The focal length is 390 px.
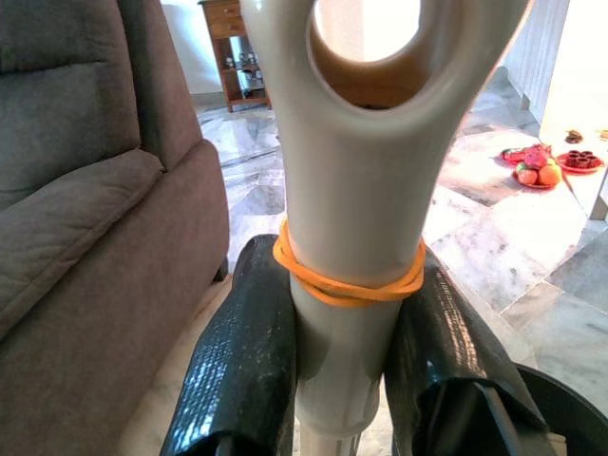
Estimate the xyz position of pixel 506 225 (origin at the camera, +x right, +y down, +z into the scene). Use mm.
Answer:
(633, -10, 1233)

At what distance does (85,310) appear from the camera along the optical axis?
62.3 cm

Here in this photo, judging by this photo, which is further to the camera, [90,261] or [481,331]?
[90,261]

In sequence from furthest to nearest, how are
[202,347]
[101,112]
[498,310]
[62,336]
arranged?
[498,310] > [101,112] > [62,336] > [202,347]

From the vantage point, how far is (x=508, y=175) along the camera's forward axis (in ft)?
4.781

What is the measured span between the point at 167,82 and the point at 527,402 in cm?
94.6

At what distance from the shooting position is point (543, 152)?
135.8 cm

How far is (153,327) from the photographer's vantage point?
808 mm

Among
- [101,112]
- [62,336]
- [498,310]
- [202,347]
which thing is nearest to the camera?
[202,347]

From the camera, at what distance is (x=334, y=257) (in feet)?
0.193

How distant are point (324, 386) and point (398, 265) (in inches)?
1.39

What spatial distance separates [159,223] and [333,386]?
0.804 m

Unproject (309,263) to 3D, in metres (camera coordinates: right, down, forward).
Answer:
(0.000, 0.006, 0.061)

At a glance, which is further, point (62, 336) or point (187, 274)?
point (187, 274)

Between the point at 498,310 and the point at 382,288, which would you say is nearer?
the point at 382,288

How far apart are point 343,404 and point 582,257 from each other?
1245 mm

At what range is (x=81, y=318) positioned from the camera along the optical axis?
614 millimetres

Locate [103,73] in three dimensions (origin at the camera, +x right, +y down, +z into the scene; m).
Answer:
(-0.410, -0.311, 0.774)

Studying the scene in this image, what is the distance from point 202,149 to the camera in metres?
0.981

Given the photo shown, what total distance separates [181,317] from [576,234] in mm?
1140

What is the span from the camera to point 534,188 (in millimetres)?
1365

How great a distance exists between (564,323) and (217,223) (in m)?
0.895

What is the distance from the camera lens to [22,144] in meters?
0.801
